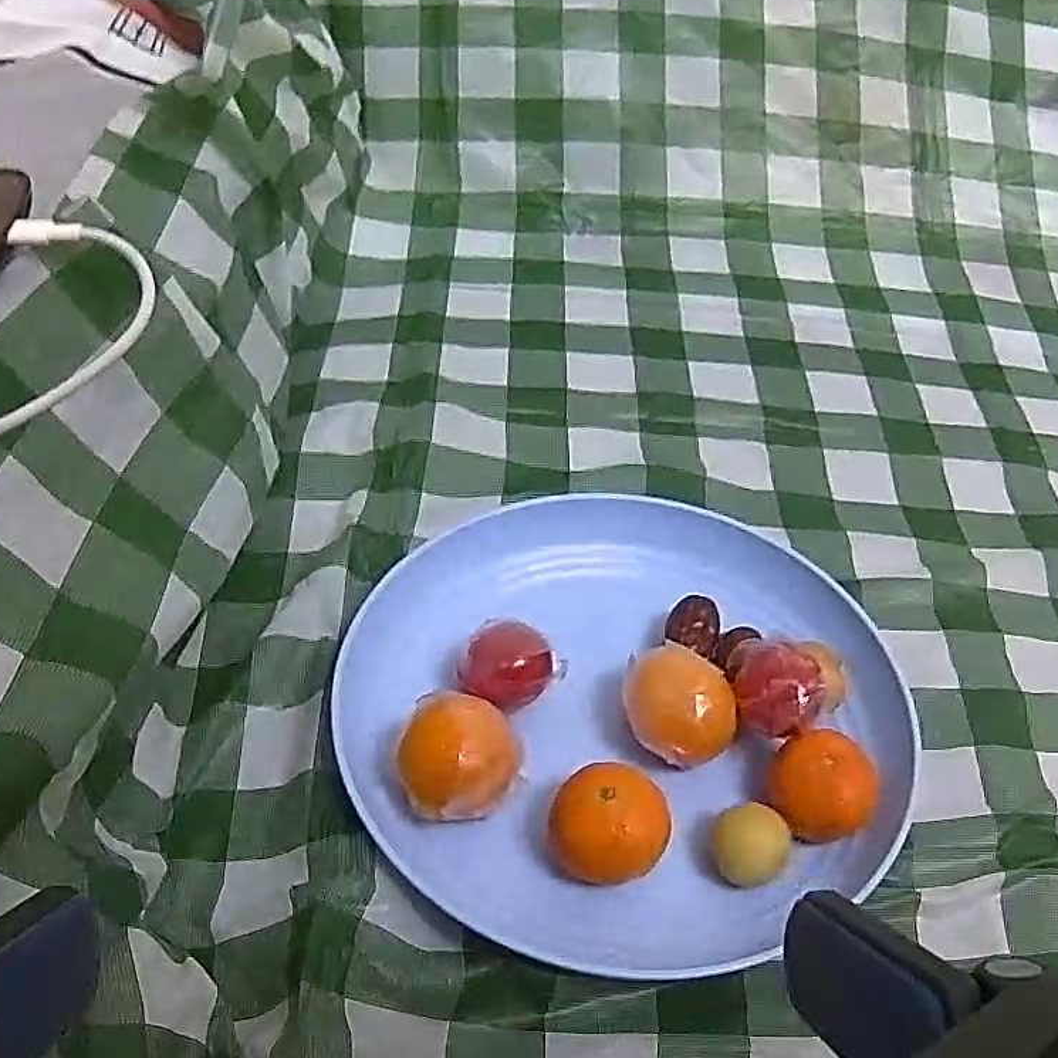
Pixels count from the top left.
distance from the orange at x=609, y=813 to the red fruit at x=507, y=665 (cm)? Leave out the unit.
6.6
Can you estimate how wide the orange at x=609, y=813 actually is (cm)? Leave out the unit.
3.8
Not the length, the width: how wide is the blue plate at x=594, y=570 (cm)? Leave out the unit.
19.7
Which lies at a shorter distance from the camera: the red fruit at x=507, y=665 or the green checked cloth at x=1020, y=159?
red fruit
